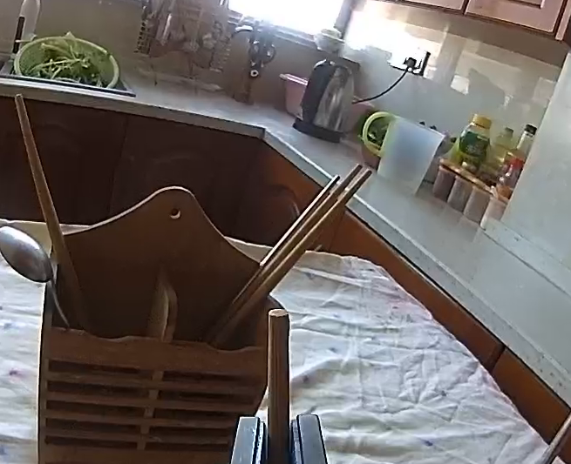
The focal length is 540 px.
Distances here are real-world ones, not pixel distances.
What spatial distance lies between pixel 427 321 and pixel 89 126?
3.043 ft

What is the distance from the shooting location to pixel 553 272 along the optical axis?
0.965 m

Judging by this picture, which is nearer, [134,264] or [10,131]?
[134,264]

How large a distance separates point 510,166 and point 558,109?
0.286 metres

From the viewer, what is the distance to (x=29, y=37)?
4.642 ft

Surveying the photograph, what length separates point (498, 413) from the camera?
54.7 centimetres

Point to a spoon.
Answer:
[26, 252]

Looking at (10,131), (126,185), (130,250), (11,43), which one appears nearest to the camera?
(130,250)

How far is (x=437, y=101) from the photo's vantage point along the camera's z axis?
163.6 cm

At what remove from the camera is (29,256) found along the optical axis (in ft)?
0.792

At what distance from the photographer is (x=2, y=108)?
1.114 meters

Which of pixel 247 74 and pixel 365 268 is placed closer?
pixel 365 268

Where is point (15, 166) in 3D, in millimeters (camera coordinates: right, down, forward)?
(-651, -173, 1187)

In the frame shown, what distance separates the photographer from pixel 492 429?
516mm

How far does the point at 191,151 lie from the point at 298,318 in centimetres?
84.9

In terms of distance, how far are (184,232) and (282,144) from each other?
1.004m

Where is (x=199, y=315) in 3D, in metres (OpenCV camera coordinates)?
(-0.059, 0.056, 0.359)

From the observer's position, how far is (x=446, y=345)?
66.0 cm

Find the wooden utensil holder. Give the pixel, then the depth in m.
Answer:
[148, 368], 0.298 m
